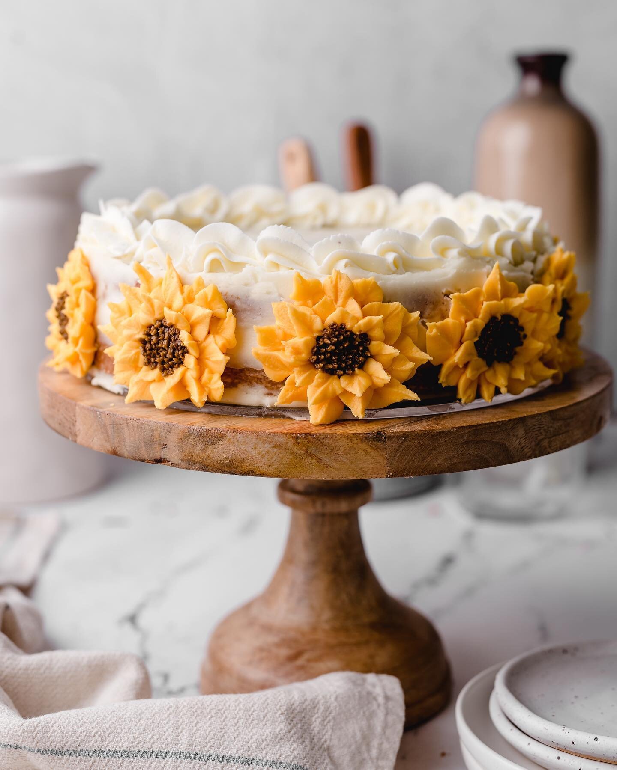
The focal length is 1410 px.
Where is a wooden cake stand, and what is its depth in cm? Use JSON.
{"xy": [324, 514], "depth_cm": 77.2}
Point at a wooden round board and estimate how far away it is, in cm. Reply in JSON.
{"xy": [332, 440], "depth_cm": 63.5}
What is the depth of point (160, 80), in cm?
112.7
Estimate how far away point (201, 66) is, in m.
1.13
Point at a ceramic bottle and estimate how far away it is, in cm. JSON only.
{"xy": [546, 157], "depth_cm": 99.9}
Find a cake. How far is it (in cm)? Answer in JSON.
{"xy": [316, 298], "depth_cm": 65.1}
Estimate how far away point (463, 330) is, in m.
0.67
